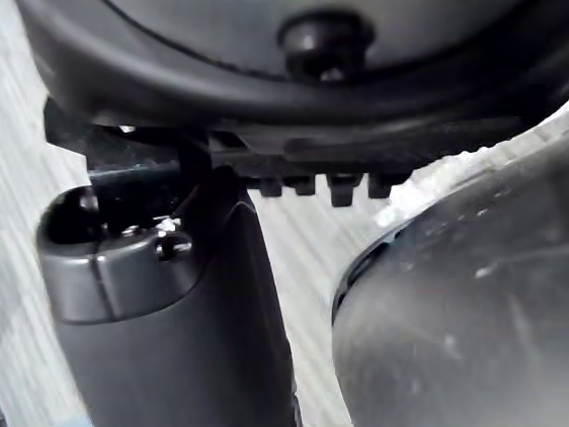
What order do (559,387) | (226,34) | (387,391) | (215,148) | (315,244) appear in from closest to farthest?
(226,34), (215,148), (559,387), (387,391), (315,244)

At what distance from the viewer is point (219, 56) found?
0.048m

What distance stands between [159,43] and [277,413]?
77 mm

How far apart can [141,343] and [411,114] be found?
6.2 centimetres

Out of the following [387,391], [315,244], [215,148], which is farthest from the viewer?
[315,244]

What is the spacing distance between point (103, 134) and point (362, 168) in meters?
0.057

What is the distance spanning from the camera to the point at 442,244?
16.9 centimetres

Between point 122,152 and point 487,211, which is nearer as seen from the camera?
point 122,152

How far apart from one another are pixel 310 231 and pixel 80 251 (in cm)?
71.4

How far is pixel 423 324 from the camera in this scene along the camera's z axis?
0.141m

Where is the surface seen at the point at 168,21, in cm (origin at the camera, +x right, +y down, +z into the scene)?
(-1.6, -2.7, 4.4)

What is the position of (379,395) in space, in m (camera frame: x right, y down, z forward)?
(0.045, 0.086, 0.142)

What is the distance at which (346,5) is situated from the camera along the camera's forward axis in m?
0.041

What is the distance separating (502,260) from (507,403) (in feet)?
0.195

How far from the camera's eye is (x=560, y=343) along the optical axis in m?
0.098

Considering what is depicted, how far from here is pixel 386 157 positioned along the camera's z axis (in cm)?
7.0

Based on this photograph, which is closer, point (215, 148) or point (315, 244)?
point (215, 148)

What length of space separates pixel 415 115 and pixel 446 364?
0.114 metres

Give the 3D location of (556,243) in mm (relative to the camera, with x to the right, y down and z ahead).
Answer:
(112, 12, 123)

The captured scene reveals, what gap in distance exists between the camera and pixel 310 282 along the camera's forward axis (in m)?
0.794

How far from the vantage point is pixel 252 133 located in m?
0.060

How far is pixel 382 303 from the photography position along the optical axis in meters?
0.171

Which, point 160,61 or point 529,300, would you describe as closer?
point 160,61
